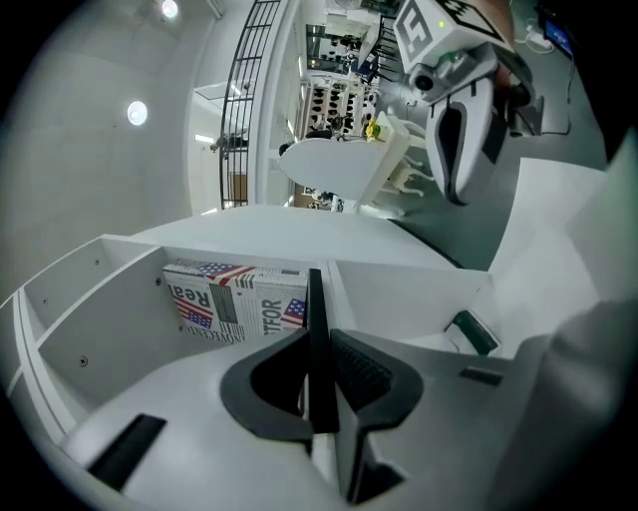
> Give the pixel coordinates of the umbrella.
Not visible.
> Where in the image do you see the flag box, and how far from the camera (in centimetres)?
(239,302), 21.2 centimeters
